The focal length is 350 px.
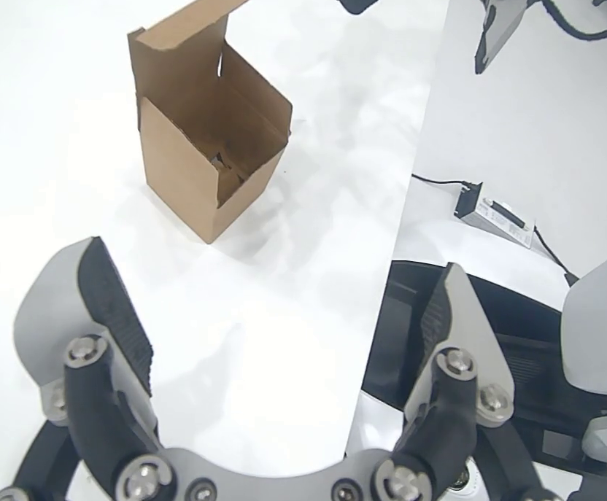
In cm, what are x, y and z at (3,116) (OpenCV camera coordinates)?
(-25.9, -11.7, 27.1)

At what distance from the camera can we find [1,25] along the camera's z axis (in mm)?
293

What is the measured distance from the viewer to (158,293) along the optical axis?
0.908ft

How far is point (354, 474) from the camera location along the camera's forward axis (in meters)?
0.062

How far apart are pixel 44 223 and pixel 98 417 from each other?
260 mm

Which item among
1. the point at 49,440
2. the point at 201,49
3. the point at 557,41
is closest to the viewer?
the point at 49,440

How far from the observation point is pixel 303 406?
0.290 meters

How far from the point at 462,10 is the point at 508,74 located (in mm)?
397

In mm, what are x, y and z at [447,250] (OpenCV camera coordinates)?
(291, 0, 731)

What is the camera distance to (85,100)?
30.3 centimetres

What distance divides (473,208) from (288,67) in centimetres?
97.8

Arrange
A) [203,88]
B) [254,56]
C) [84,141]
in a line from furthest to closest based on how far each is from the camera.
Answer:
[254,56], [84,141], [203,88]

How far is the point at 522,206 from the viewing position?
1.421m

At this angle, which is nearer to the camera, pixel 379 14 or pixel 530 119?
pixel 379 14

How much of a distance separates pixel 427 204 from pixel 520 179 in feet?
1.671

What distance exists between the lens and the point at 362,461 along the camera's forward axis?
0.064 meters

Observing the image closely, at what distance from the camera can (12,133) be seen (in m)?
0.270

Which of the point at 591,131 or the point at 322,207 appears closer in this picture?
the point at 322,207

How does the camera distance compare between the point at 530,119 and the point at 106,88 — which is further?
the point at 530,119

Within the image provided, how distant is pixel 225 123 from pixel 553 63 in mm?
2248

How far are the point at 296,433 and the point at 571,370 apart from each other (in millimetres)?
338

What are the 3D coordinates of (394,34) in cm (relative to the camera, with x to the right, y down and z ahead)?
(12.3, -29.5, 47.7)

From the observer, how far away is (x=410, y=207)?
123.6cm
